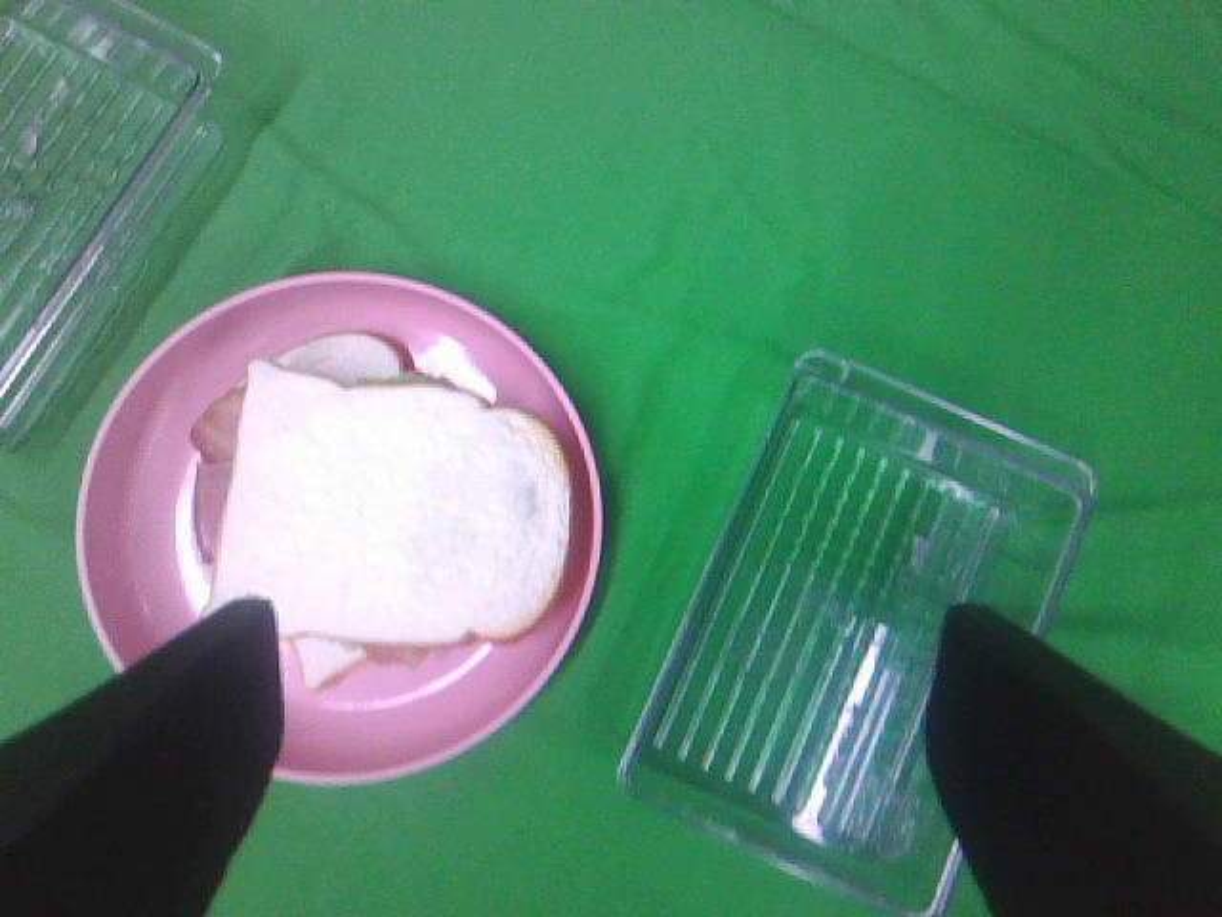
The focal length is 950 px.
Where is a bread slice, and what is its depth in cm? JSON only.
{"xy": [396, 514], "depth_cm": 35.9}
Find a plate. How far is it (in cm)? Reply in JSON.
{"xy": [388, 721], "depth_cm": 39.4}
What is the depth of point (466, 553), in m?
0.361
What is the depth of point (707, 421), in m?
0.430
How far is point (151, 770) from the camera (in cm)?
8.8
